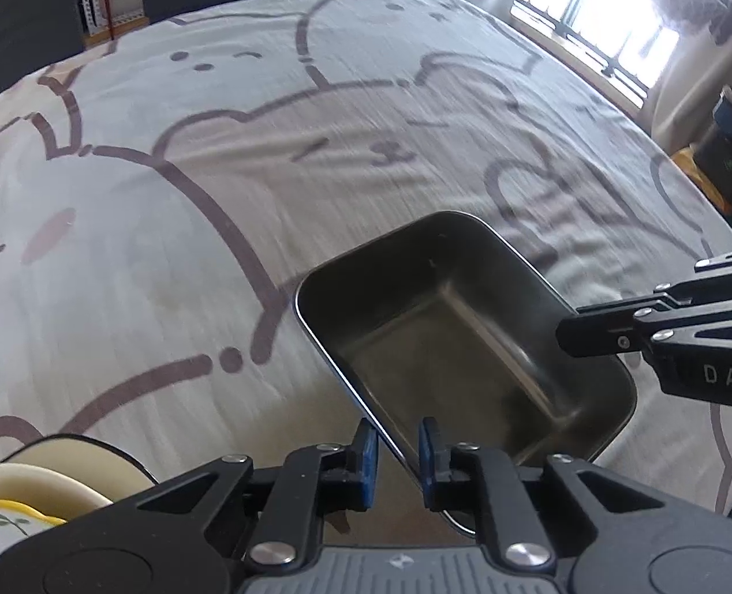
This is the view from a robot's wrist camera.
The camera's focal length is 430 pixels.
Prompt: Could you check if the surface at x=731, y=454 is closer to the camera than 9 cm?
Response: Nope.

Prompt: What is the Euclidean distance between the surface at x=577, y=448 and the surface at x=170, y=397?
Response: Between the surface at x=577, y=448 and the surface at x=170, y=397, the distance is 20.6 cm.

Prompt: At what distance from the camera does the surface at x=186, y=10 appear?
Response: Along the camera's viewing axis, the surface at x=186, y=10 is 75.3 cm out.

